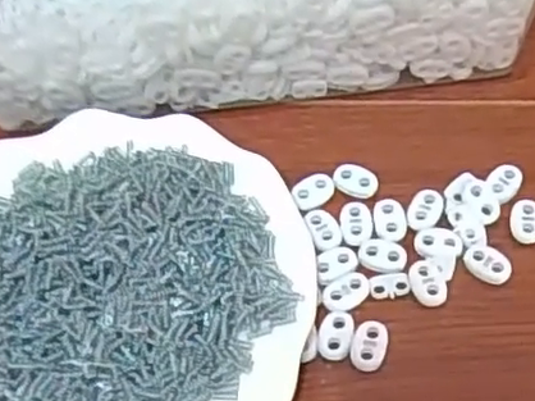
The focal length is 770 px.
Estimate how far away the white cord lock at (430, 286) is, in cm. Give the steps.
Opposite edges: (427, 259), (427, 307)
True size ≈ 2.2 cm
Size in pixels = 307 - 259 = 48 px
Distance from the camera = focal length * true size / size in pixels = 770 * 2.2 / 48 = 35.3 cm
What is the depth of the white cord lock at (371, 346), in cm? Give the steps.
Opposite edges: (369, 320), (369, 372)
True size ≈ 2.3 cm
Size in pixels = 372 - 320 = 52 px
Distance from the camera = focal length * true size / size in pixels = 770 * 2.3 / 52 = 34.1 cm
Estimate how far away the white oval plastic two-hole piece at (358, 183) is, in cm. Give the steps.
Opposite edges: (333, 180), (378, 180)
True size ≈ 2.2 cm
Size in pixels = 378 - 333 = 45 px
Distance from the camera = focal length * true size / size in pixels = 770 * 2.2 / 45 = 37.6 cm
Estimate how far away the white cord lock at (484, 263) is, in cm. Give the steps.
Opposite edges: (466, 250), (509, 278)
True size ≈ 2.4 cm
Size in pixels = sqrt((509 - 466)^2 + (278 - 250)^2) = 51 px
Distance from the camera = focal length * true size / size in pixels = 770 * 2.4 / 51 = 36.2 cm
